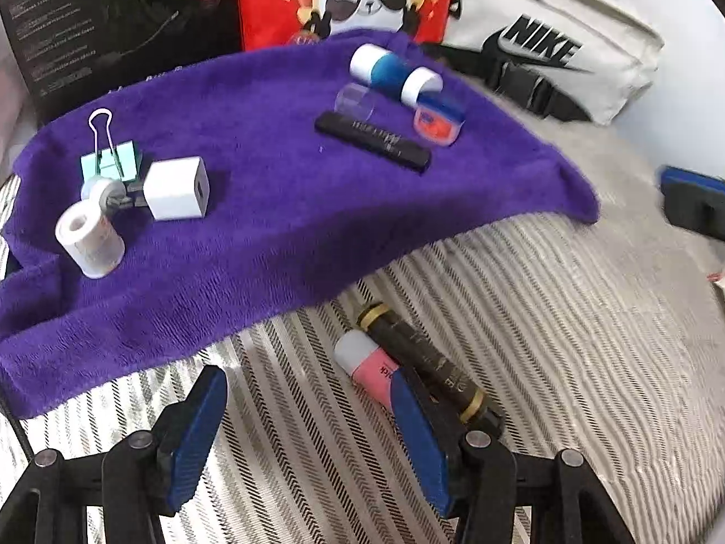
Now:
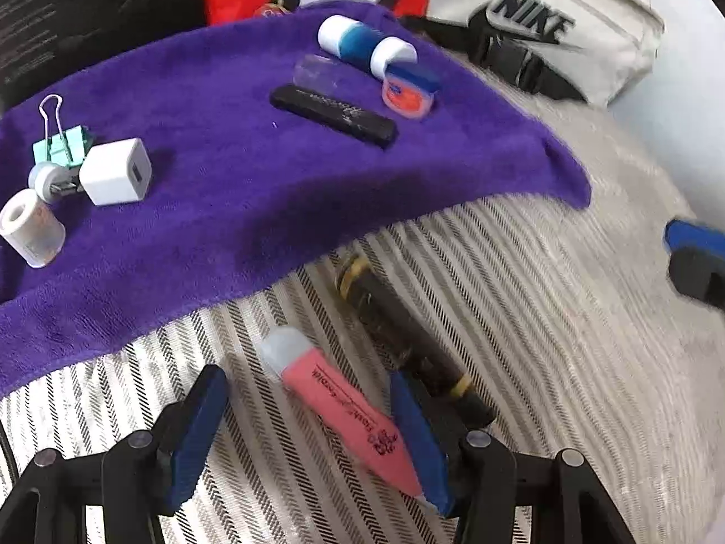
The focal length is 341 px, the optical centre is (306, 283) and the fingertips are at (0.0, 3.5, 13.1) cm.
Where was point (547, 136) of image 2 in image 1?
[561, 160]
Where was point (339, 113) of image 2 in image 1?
[380, 141]
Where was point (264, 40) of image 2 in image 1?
[300, 66]
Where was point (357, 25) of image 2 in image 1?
[388, 55]
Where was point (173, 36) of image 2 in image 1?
[214, 59]
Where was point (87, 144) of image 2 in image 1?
[137, 160]
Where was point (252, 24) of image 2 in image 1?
[287, 51]
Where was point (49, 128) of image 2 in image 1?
[98, 142]
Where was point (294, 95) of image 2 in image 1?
[337, 122]
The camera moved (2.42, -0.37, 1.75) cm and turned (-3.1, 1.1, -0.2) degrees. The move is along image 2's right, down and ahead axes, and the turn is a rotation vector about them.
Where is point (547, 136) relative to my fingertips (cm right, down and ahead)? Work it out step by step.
Same point in image 1: (561, 160)
Lens distortion: too large to triangulate
Depth ≈ 14.3 cm
Right of the camera ≈ 13.6 cm
Down from the camera ≈ -8.3 cm
From the fingertips = (right, down, depth) − fingertips = (13.6, -8.3, 14.3) − (0.0, 3.5, 13.1) = (13.6, -11.8, 1.2) cm
Would closing now pinch that exact spot? no
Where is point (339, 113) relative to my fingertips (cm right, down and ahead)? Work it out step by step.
Same point in image 1: (380, 141)
Lens distortion: too large to triangulate
Depth ≈ 17.5 cm
Right of the camera ≈ 1.9 cm
Down from the camera ≈ -9.6 cm
From the fingertips = (right, down, depth) − fingertips = (1.9, -9.6, 17.5) − (0.0, 3.5, 13.1) = (1.9, -13.1, 4.4) cm
Would closing now pinch that exact spot? no
